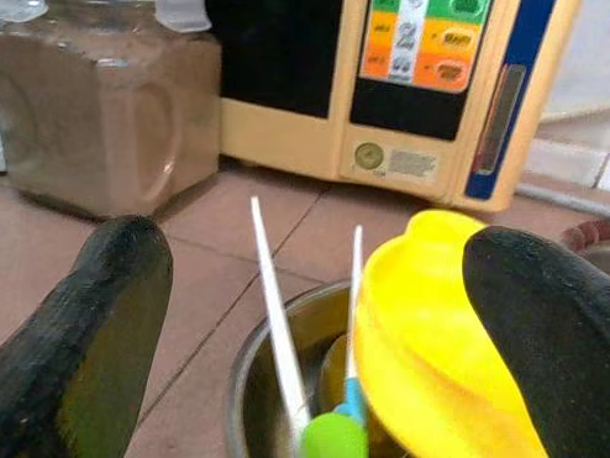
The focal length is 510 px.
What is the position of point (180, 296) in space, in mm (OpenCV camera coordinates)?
(-64, 35, 257)

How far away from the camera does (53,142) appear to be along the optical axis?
280 mm

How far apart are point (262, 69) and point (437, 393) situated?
0.248 metres

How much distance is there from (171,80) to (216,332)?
141 mm

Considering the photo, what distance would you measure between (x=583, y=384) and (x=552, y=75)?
0.275 metres

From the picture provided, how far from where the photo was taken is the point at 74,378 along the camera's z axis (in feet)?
0.201

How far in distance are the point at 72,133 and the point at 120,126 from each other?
1.19 inches

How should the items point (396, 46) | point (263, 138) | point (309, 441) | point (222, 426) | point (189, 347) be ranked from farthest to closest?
1. point (263, 138)
2. point (396, 46)
3. point (189, 347)
4. point (222, 426)
5. point (309, 441)

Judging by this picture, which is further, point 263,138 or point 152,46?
point 263,138

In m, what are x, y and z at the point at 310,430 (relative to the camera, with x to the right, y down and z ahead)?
(0.002, 0.067, 0.167)

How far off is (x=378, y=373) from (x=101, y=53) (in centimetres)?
20.5

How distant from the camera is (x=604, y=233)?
15.54 inches

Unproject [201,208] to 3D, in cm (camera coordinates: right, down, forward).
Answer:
(-7.0, -1.4, 33.7)

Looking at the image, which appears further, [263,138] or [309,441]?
[263,138]

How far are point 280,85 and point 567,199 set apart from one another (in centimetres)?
25.2

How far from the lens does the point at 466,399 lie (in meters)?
0.141

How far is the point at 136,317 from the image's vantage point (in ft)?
0.267

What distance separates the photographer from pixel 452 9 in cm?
28.6

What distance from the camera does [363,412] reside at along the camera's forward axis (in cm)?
17.2

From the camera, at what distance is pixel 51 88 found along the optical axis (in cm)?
26.3

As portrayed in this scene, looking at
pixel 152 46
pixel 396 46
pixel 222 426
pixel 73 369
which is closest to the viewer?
pixel 73 369

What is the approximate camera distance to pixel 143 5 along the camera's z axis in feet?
0.842
